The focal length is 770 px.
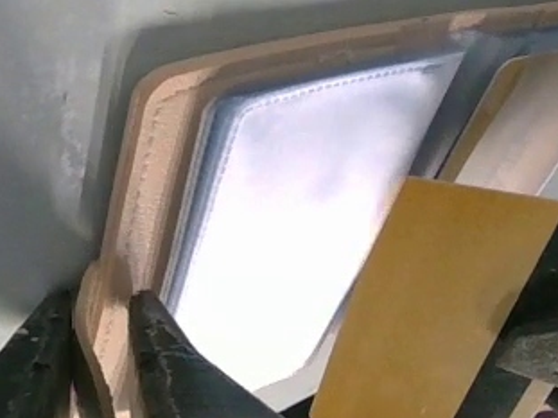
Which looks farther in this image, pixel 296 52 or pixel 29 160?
pixel 296 52

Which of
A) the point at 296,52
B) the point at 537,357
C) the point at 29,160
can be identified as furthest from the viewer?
the point at 537,357

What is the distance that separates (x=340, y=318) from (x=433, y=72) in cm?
7.8

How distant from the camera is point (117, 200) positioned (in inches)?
5.13

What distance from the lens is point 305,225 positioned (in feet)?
0.55

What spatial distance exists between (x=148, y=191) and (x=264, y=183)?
2.5 centimetres

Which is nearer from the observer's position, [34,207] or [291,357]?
[34,207]

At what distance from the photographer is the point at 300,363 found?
0.21m

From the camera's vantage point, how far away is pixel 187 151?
13.2 cm

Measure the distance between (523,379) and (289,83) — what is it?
10.9cm

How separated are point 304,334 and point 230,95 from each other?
92 mm

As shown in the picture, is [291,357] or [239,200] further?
[291,357]

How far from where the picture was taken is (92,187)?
129mm

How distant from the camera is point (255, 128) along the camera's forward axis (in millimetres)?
135

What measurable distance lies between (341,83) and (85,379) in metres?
0.07

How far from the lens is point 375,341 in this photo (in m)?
0.20

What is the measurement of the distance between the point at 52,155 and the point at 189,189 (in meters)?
0.03

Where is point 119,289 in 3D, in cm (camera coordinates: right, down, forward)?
(-3.0, 1.5, 14.3)

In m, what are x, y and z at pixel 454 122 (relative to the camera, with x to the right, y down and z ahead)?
(0.037, -0.019, 0.182)

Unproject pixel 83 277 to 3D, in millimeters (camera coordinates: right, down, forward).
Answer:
(-36, 13, 140)

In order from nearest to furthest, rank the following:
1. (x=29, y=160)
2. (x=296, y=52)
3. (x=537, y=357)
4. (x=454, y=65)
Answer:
(x=29, y=160) → (x=296, y=52) → (x=454, y=65) → (x=537, y=357)

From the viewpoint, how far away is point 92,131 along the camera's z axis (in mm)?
121

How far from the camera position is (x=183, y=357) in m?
0.11
